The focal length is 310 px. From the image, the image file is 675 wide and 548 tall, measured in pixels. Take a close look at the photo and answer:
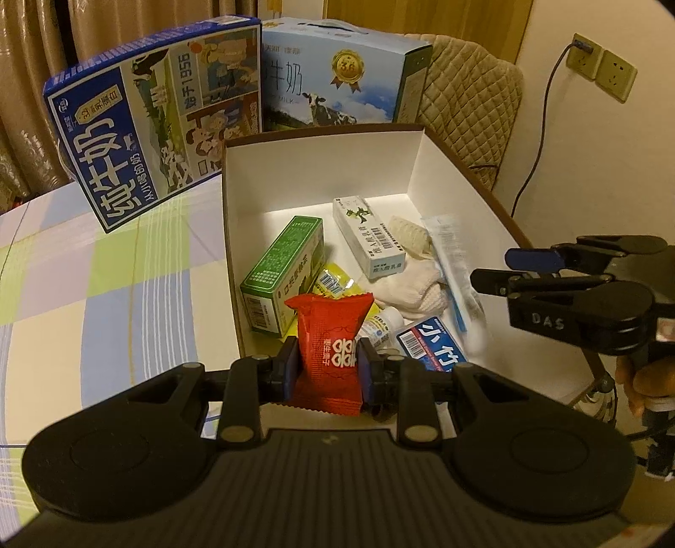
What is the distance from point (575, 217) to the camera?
573 millimetres

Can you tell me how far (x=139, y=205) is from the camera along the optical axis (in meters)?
0.38

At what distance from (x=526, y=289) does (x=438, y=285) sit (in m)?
0.13

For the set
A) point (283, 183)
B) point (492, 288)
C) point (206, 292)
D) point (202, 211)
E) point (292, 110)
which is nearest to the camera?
point (492, 288)

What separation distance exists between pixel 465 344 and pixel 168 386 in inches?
10.49

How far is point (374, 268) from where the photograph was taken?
306 mm

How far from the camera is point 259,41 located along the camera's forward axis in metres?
0.33

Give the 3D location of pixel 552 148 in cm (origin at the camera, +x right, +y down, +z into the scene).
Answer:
(53.1, -28.8, 57.7)

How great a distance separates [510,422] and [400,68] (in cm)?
37.3

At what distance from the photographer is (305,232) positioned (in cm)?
29.8

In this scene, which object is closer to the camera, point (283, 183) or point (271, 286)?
point (271, 286)

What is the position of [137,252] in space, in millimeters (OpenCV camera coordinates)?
(-247, -20, 349)

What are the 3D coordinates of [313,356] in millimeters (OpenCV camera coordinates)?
(-8, 41, 142)

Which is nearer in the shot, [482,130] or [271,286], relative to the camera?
[271,286]

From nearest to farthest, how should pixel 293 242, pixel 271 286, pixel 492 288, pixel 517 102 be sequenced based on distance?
pixel 492 288 < pixel 271 286 < pixel 293 242 < pixel 517 102

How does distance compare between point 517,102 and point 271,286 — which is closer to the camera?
point 271,286

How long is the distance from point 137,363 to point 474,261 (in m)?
0.38

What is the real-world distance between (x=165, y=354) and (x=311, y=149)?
272 millimetres

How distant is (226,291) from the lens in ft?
1.08

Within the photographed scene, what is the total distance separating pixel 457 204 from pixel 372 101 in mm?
170

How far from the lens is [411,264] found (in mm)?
309

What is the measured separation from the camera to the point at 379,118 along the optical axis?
1.230 ft

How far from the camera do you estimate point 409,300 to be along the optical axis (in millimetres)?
291
